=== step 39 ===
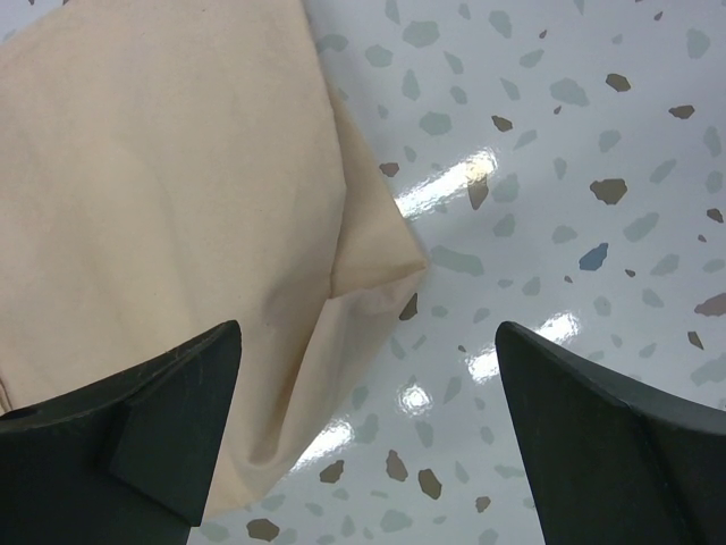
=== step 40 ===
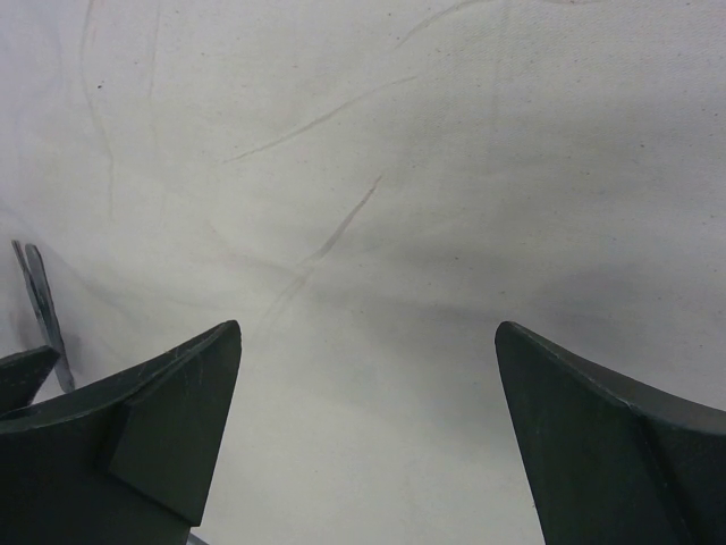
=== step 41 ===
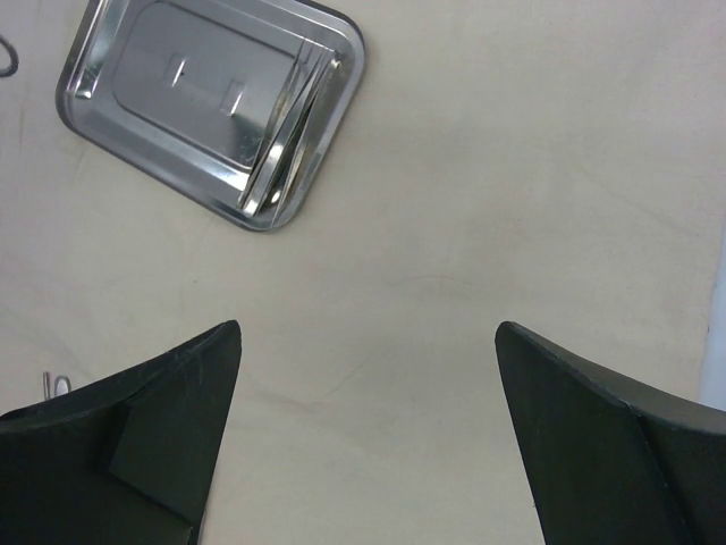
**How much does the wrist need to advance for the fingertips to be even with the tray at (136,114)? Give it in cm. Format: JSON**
{"result_cm": 24.7}

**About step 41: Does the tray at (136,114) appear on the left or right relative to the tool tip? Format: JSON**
{"result": "left"}

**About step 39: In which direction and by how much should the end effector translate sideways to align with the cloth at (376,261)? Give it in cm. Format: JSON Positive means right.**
{"right_cm": 0.3}

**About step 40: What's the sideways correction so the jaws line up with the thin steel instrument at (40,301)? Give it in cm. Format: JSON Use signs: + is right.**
{"right_cm": -24.6}

